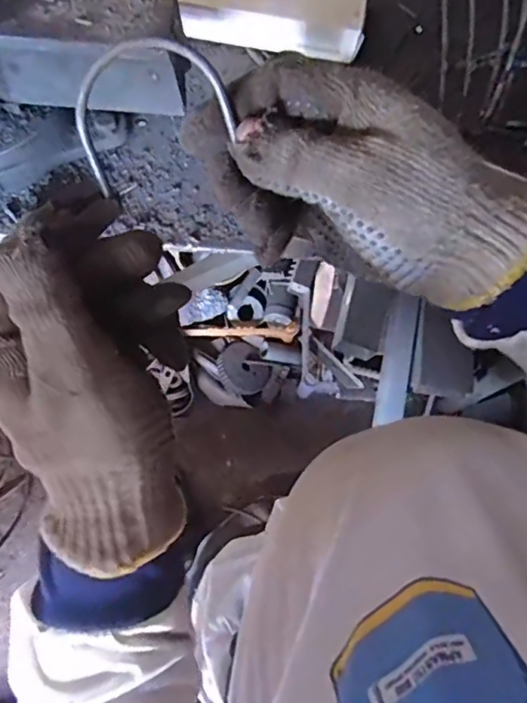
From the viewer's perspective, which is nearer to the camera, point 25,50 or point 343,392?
point 25,50

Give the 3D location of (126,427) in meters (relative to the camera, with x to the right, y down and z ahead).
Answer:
(-0.054, 0.029, 0.219)

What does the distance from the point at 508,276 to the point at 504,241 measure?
16 millimetres

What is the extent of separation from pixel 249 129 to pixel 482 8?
0.39m

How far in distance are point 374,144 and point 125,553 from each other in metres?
0.19

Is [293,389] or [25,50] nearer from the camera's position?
[25,50]

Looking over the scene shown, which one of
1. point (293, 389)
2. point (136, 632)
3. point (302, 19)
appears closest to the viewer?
point (136, 632)

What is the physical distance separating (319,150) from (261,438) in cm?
117.3

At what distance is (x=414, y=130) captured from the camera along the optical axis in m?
0.22

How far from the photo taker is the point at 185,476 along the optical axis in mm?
1298

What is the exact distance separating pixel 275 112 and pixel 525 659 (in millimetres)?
219

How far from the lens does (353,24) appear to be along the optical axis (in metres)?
0.53

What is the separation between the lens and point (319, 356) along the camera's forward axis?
1284 mm

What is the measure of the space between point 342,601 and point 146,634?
0.287ft

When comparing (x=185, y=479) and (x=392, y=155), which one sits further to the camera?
(x=185, y=479)

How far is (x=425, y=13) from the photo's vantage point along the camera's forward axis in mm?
589

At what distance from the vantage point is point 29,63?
412 mm

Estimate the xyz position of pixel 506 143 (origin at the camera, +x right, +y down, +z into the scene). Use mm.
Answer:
(229, -199, 539)

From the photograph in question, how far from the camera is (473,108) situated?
0.52 meters

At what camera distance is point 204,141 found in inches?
8.86

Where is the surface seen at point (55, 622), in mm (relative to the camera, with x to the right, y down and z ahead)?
(-86, 111, 236)

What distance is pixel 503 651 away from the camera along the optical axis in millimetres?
215

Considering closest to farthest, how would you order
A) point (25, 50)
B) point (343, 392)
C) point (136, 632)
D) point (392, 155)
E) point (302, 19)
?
point (392, 155)
point (136, 632)
point (25, 50)
point (302, 19)
point (343, 392)
